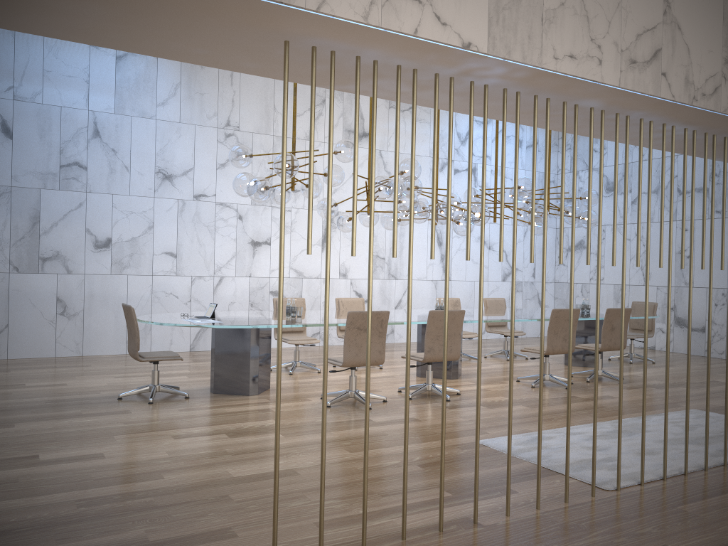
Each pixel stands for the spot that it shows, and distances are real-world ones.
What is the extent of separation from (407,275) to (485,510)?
893 centimetres

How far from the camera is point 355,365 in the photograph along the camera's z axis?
6.45 meters

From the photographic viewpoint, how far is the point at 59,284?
944 centimetres

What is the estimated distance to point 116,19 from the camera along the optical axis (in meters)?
2.84

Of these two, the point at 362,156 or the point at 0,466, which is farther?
the point at 362,156

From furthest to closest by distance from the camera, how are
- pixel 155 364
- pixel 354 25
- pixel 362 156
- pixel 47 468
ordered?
pixel 362 156 > pixel 155 364 > pixel 47 468 > pixel 354 25

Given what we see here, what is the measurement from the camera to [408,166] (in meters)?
7.49

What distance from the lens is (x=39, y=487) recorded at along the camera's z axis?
12.9 feet

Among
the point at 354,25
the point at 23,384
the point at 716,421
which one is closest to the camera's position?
the point at 354,25

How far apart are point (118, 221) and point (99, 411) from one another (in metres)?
4.59

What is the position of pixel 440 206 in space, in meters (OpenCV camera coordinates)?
(0.95, -0.83, 7.84)

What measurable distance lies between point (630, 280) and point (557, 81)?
10.3 meters

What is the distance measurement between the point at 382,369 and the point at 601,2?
6280mm

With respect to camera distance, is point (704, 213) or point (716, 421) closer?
point (704, 213)

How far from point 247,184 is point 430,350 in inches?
107

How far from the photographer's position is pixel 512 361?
11.9 ft

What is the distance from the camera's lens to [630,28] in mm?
3702

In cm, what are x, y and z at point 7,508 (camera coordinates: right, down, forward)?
(-202, 134, 357)

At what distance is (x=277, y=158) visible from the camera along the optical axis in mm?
6777

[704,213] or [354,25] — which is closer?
[354,25]

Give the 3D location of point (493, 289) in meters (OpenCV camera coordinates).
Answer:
(2.81, 0.36, 13.67)

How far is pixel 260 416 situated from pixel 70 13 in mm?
4060

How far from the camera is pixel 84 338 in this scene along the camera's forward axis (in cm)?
962
